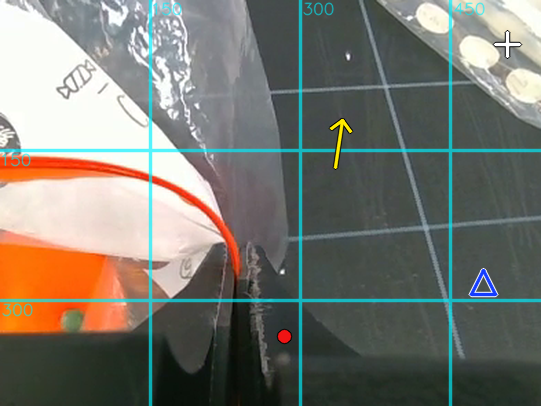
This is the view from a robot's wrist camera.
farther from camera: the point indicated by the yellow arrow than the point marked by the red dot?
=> Yes.
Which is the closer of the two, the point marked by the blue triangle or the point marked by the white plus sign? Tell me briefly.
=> The point marked by the blue triangle is in front.
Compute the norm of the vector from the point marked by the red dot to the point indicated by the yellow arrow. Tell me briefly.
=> Around 11.4 inches.
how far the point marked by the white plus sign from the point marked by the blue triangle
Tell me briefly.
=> About 7.5 inches apart.
